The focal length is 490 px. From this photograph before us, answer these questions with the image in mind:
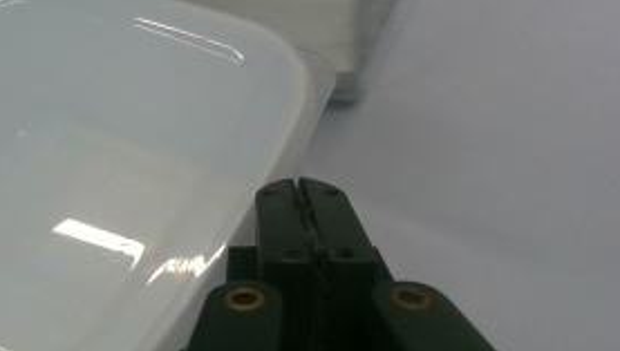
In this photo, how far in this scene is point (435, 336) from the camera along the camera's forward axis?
64mm

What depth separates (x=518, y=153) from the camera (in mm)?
188

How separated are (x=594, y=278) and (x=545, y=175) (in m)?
0.039

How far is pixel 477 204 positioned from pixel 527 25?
0.319 ft

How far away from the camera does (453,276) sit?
0.163 m

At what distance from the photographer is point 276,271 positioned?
0.079 metres

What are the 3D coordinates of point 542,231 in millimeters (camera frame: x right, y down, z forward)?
(77, 19, 171)

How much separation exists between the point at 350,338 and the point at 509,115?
0.147 m

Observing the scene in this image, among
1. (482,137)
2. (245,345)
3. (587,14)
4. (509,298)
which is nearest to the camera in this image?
(245,345)

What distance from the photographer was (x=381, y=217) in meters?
0.175

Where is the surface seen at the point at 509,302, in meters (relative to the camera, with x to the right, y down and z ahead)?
(0.061, 0.040, 0.158)

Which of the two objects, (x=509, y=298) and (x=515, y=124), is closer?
(x=509, y=298)

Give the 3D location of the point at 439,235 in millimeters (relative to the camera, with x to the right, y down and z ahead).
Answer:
(43, 21, 171)

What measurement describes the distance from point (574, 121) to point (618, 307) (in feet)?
0.235

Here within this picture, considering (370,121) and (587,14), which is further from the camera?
(587,14)

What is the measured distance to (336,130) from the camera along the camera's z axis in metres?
0.196

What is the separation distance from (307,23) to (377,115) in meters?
0.051

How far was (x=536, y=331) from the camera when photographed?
153 mm

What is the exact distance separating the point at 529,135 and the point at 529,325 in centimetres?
7.3

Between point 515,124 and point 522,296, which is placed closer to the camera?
point 522,296

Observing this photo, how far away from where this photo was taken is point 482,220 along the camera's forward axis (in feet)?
0.570

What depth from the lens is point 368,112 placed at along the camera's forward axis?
0.201 m

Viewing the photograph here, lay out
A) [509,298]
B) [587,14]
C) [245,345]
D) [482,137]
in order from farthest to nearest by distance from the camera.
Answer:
1. [587,14]
2. [482,137]
3. [509,298]
4. [245,345]
